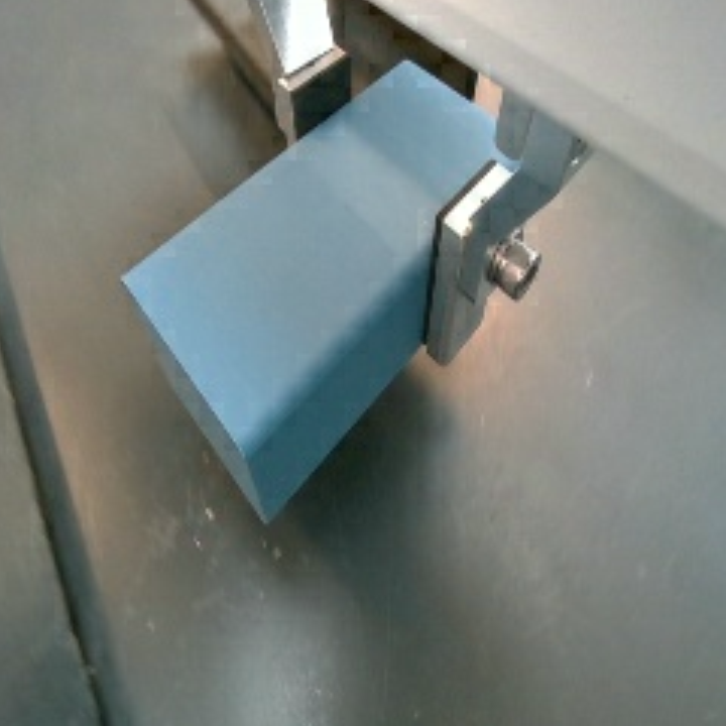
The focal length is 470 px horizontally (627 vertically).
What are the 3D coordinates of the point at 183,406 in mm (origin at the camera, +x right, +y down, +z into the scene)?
(-64, 12, 167)

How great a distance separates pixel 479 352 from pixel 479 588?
6.6cm

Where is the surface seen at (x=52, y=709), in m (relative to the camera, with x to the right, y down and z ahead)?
(-0.075, 0.063, 0.113)

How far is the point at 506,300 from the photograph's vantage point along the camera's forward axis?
0.625 ft

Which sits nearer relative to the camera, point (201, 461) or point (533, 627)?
point (533, 627)

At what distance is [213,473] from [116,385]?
4.7 centimetres

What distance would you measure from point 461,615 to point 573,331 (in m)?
0.096

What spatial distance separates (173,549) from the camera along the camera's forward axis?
14.5 centimetres

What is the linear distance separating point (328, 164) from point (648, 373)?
13.2cm

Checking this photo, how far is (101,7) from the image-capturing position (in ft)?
0.941

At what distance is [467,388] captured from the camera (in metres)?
0.172

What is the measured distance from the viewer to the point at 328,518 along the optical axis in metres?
0.150

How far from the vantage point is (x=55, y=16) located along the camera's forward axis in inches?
11.07

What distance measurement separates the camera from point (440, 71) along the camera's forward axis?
25.3 cm

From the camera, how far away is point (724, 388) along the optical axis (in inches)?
6.86

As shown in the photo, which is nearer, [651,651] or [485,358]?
[651,651]

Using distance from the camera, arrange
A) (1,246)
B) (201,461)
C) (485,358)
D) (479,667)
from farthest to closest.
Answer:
(1,246)
(485,358)
(201,461)
(479,667)

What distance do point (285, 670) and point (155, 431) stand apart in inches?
2.96

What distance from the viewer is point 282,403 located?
4.11 inches

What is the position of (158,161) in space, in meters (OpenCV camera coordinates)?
(-0.098, -0.073, 0.224)

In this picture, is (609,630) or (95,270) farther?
(95,270)

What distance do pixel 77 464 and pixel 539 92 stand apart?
0.160 meters

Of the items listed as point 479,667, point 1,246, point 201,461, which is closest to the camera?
point 479,667
